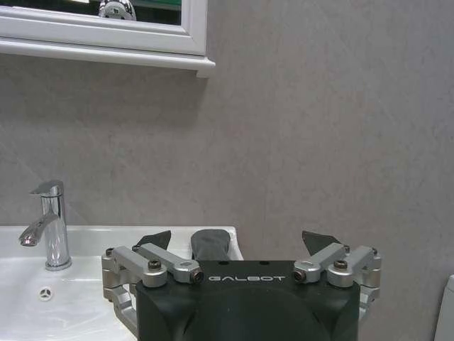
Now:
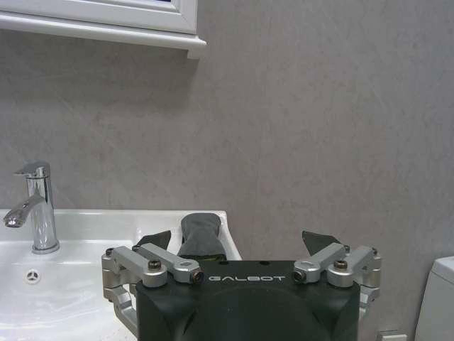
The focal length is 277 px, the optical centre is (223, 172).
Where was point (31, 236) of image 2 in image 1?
[44, 253]
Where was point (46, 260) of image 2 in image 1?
[58, 277]
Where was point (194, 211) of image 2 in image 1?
[203, 227]
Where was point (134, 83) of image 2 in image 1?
[145, 102]
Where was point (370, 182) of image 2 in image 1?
[381, 196]
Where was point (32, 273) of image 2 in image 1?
[45, 291]
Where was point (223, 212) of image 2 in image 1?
[233, 228]
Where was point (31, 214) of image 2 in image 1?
[45, 231]
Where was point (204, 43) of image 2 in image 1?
[213, 64]
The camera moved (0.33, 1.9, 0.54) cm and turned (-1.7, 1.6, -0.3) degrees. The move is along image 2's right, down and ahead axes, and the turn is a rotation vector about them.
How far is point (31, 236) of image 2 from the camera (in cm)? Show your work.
In image 1: (44, 253)
Lens distortion: small
Corrected for the turn = (44, 253) rotated by (1.7, -1.6, 0.3) degrees = (34, 245)
Disparity in y = 245 - 236 = 9 px, too small to triangulate
Estimated depth ≈ 59.9 cm
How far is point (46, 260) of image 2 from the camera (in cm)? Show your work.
In image 1: (58, 277)
Lens distortion: small
Corrected for the turn = (58, 277) rotated by (1.7, -1.6, 0.3) degrees = (49, 269)
Disparity in y = 269 - 260 = 9 px, too small to triangulate
Estimated depth ≈ 54.7 cm
